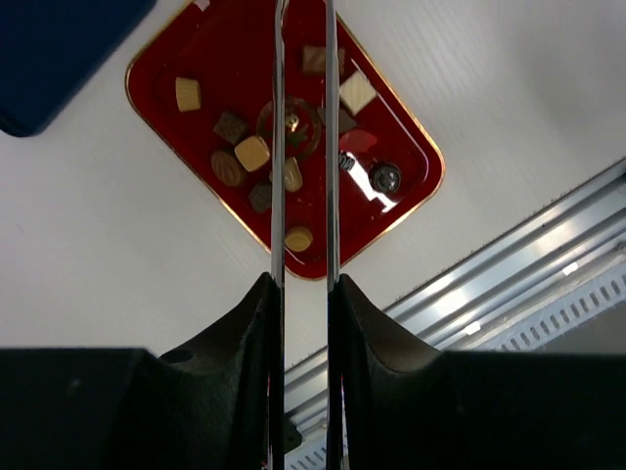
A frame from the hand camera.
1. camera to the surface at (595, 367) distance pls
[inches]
About 1.3 inches.
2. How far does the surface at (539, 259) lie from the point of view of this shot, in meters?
About 0.365 meters.
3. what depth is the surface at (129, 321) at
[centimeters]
About 39.0 centimeters.
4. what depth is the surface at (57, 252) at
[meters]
About 0.367 meters.
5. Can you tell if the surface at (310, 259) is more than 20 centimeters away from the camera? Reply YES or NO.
YES.
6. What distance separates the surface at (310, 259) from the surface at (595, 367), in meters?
About 0.331 meters.
